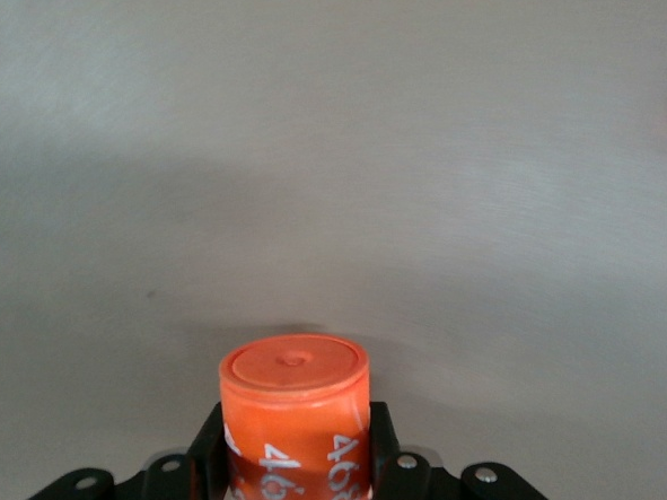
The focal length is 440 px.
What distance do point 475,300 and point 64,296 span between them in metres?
0.154

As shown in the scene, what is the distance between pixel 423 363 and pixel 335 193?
7.5 centimetres

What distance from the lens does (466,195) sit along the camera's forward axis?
0.163 m

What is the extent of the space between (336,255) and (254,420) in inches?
2.67

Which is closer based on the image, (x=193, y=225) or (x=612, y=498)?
(x=193, y=225)

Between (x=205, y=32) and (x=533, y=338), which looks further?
(x=533, y=338)

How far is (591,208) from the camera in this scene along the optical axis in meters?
0.166

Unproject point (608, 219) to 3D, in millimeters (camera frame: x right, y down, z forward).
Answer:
(105, -12, 167)

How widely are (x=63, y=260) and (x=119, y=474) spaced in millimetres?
88

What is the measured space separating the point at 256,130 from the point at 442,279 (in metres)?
0.088

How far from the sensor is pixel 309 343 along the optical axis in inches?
5.88

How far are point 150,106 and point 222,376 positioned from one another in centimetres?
9.6

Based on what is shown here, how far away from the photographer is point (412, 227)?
0.163 meters

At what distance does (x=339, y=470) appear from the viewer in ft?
0.400

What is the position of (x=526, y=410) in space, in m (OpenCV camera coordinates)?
(0.079, 0.065, 0.176)

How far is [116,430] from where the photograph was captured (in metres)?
0.168

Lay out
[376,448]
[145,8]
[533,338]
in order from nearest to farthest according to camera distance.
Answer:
1. [376,448]
2. [145,8]
3. [533,338]

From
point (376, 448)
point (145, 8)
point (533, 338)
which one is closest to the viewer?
point (376, 448)

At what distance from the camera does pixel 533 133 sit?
0.161 metres

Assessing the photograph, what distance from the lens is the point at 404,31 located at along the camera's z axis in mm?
153

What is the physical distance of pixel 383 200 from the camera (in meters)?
0.161

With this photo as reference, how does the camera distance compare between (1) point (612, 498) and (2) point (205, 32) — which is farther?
(1) point (612, 498)

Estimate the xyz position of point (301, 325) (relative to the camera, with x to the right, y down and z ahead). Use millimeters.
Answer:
(-12, 29, 166)
